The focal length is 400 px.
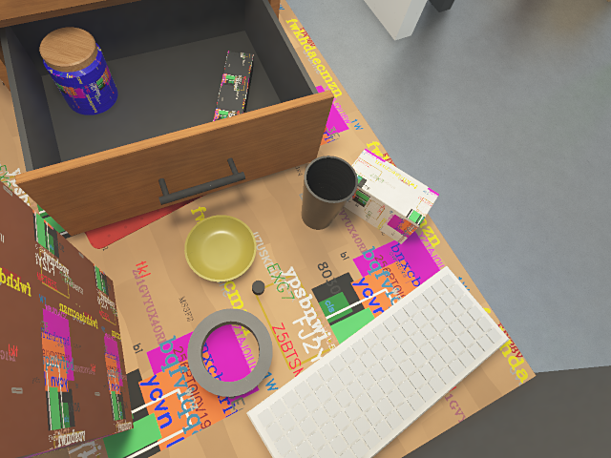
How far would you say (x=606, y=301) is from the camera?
1.479 metres

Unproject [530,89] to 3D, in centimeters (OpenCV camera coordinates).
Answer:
(100.4, -62.8, 185.5)

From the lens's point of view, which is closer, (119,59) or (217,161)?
(217,161)

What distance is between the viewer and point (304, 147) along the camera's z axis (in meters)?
0.598

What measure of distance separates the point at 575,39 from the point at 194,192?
2277 millimetres

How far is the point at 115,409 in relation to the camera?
16.96 inches

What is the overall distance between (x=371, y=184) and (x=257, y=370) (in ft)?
0.991

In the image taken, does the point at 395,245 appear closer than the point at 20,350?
No

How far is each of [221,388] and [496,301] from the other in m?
1.202

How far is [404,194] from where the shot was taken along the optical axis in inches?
23.00

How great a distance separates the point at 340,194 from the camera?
0.591 meters

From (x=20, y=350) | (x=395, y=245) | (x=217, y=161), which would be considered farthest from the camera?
(x=395, y=245)

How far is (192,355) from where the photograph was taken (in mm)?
503

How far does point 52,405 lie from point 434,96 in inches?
70.77

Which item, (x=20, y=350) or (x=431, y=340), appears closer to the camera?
(x=20, y=350)

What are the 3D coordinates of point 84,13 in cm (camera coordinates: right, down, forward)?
(-33.8, -33.0, 58.6)

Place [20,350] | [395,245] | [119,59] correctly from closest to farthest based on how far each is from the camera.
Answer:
[20,350]
[395,245]
[119,59]

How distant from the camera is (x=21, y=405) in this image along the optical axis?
248mm

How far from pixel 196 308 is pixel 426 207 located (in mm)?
357

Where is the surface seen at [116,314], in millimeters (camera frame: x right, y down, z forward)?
(-258, 117, 528)

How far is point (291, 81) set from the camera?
1.996 ft

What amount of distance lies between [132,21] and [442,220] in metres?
1.230

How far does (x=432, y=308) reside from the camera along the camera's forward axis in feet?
1.917
